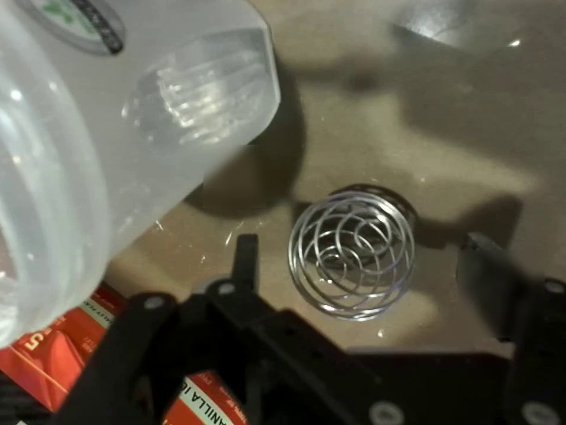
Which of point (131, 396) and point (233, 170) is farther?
point (233, 170)

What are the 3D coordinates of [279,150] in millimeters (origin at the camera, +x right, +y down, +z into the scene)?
(-2, -29, 203)

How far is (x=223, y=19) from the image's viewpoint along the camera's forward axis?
0.150 metres

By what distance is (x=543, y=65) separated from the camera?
145mm

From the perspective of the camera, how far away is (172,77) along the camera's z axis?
119mm

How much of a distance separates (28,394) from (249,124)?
0.197 m

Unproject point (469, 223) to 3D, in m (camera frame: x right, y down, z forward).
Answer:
(0.077, 0.005, 0.180)

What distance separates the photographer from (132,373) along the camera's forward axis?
0.287ft

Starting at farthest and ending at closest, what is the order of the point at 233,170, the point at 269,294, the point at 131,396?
the point at 269,294
the point at 233,170
the point at 131,396

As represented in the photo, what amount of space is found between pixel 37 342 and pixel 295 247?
0.164 m

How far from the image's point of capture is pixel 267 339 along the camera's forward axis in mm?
91

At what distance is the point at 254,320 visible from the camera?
0.100m

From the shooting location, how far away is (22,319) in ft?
0.312

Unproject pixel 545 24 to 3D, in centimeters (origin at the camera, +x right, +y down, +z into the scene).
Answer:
(8.4, -6.0, 14.0)

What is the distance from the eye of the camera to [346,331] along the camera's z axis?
0.237 meters

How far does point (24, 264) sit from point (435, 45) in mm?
145

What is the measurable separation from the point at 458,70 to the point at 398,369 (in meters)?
0.113

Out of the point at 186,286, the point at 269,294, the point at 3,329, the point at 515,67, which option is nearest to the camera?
the point at 3,329

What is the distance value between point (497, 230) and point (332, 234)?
72mm

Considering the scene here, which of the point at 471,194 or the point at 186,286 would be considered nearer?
the point at 471,194

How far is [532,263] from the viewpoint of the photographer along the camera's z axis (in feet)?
0.577

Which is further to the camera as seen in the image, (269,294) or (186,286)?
(186,286)

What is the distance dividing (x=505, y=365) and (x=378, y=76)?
115mm
